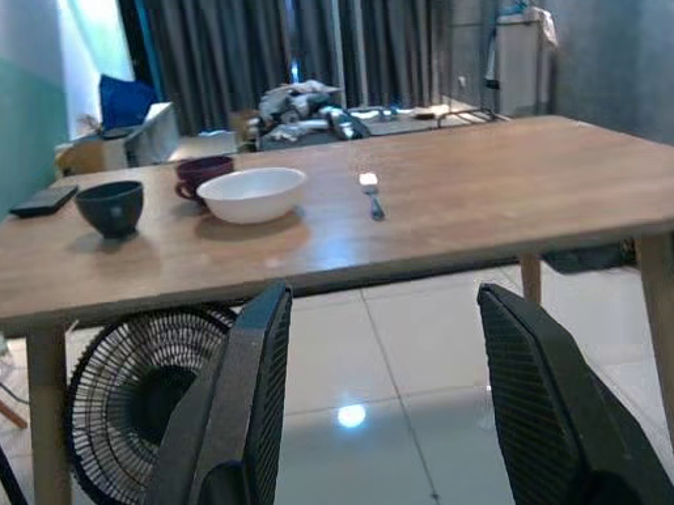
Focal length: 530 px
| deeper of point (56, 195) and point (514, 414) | point (56, 195) |
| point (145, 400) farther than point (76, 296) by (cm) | 23 |
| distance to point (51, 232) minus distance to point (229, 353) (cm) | 75 |
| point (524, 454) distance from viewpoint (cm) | 8 |
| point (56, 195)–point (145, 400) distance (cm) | 43 |
